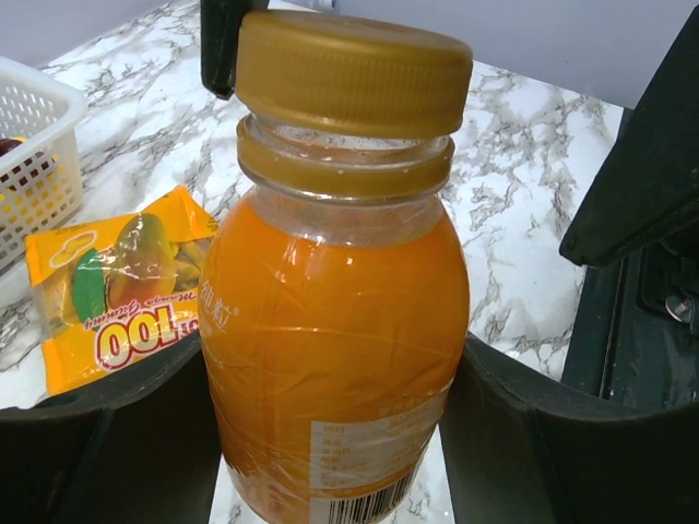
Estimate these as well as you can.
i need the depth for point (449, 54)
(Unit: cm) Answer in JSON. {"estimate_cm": 6.3}
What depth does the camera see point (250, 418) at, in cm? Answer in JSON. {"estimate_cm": 8.9}
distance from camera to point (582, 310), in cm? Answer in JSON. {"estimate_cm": 38.5}
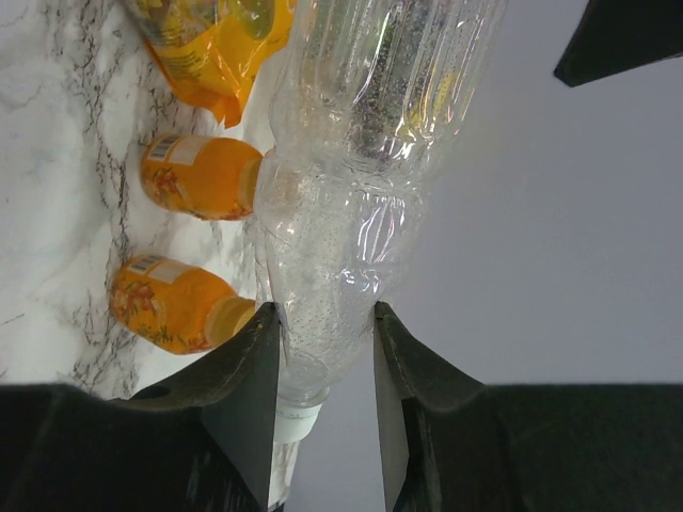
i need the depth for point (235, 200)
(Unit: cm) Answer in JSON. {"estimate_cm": 29.3}
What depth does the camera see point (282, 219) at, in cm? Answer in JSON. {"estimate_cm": 15.7}
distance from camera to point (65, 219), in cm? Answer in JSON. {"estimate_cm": 28.0}
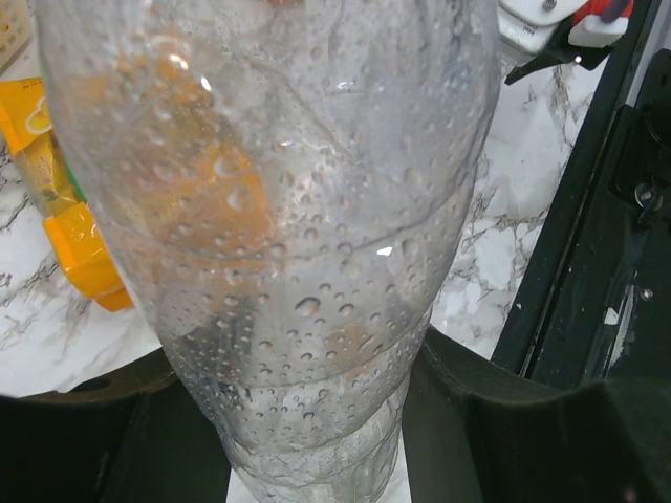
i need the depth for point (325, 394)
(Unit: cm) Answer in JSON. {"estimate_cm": 7.7}
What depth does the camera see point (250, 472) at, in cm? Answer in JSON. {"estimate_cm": 10.6}
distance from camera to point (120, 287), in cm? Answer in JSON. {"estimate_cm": 25.6}
